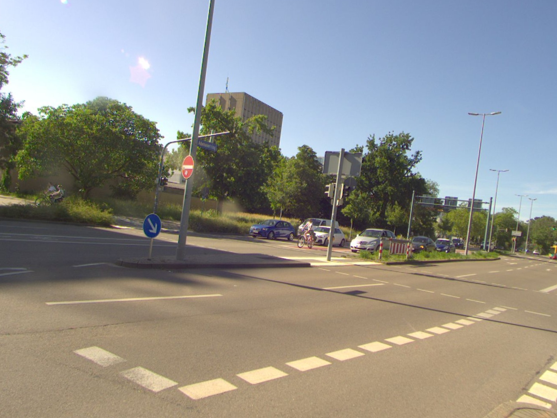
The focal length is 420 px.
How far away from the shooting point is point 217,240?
24156 millimetres

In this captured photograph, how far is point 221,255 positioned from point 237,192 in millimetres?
26507

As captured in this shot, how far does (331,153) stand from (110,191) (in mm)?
32364

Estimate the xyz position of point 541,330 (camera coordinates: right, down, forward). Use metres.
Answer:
(5.10, 2.26, 8.10)

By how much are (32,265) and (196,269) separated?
3.70 meters

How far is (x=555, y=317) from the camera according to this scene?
9920 millimetres

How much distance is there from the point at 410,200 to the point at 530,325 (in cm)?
7347

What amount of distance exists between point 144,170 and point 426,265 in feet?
75.3

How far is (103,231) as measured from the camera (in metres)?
20.3

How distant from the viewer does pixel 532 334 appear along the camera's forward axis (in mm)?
7674

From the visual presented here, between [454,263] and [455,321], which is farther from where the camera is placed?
[454,263]

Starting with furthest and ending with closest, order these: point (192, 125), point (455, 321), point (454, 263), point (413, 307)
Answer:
1. point (192, 125)
2. point (454, 263)
3. point (413, 307)
4. point (455, 321)

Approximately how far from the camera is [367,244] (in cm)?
2560

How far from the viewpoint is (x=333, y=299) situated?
29.1 ft

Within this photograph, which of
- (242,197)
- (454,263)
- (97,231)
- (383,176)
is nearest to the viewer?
(97,231)

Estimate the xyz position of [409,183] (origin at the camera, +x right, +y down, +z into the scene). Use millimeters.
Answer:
(23405, -4373, 74765)

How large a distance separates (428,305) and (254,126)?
38309mm

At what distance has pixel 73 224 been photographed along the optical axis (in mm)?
21768

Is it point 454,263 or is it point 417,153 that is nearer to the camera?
point 454,263

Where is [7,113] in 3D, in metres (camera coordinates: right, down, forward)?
(-12.38, -4.20, 19.29)

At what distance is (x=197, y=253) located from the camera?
1503cm

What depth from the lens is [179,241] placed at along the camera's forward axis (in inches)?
790

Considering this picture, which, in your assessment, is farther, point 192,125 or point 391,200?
point 391,200
